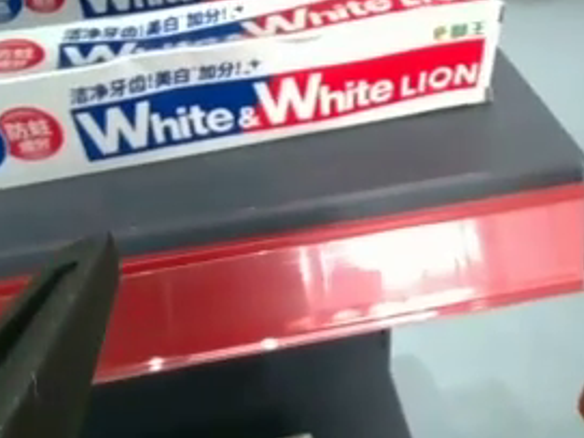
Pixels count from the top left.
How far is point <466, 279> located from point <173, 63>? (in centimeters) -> About 13.1 centimeters
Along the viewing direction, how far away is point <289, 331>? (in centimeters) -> About 25.9 centimeters
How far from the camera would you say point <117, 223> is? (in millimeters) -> About 251 millimeters
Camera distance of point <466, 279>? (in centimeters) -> About 25.9 centimeters
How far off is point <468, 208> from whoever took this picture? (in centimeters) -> About 25.5 centimeters
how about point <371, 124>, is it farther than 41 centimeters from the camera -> No
